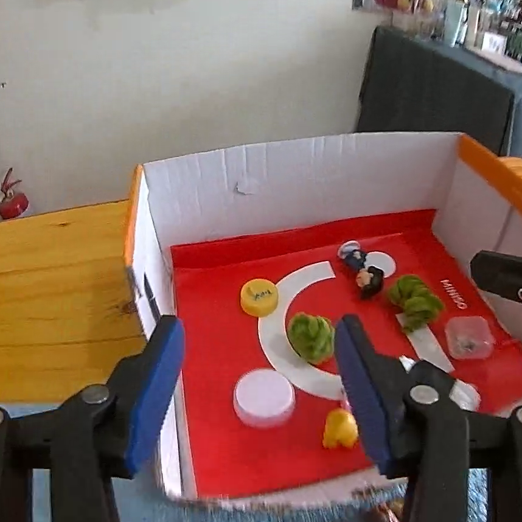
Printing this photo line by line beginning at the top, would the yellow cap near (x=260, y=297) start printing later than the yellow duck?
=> No
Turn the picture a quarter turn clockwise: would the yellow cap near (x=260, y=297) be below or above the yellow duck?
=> Above
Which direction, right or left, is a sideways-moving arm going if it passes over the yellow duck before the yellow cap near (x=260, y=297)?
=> Left
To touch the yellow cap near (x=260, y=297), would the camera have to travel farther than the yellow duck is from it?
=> Yes
